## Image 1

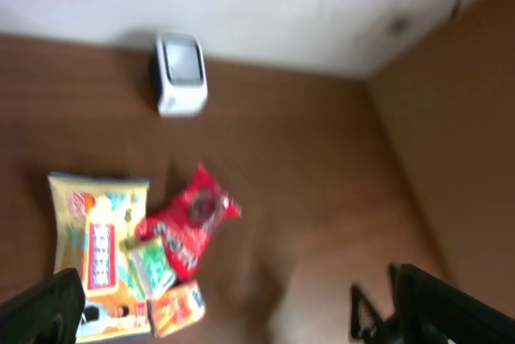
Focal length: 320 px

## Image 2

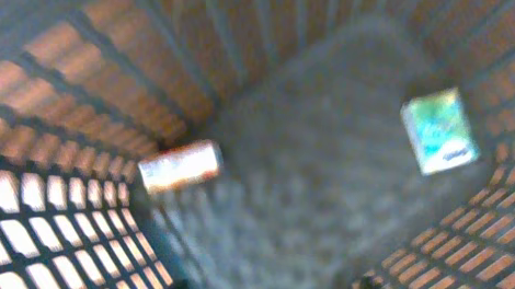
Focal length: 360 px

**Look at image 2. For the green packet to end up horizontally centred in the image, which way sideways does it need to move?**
Left

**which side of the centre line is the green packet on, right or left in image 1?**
Left

